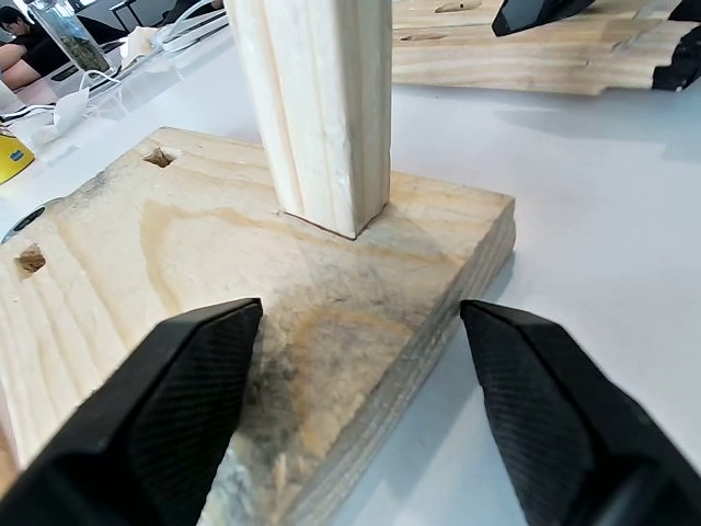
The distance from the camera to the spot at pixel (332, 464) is eight centimetres.
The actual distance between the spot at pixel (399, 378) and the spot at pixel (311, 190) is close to six centimetres.
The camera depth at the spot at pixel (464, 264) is ten centimetres.
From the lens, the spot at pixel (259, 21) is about eight centimetres away.
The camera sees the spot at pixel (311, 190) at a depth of eleven centimetres.
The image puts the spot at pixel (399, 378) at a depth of nine centimetres.
